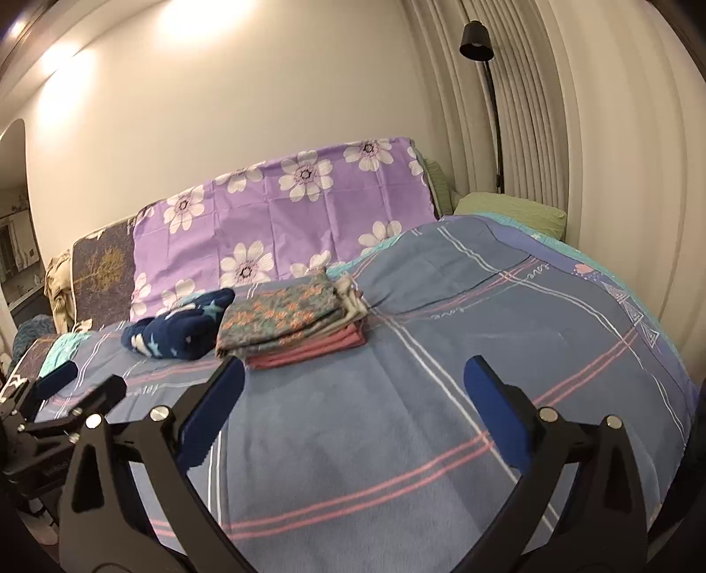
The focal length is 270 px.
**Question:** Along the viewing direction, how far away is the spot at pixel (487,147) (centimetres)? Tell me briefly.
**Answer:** The spot at pixel (487,147) sits 103.7 centimetres from the camera.

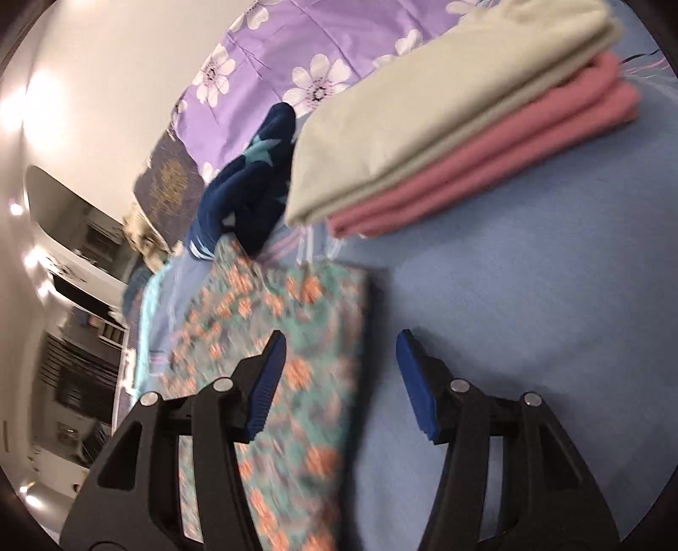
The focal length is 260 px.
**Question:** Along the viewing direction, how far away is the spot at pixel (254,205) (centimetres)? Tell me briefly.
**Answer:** The spot at pixel (254,205) sits 27.2 centimetres from the camera.

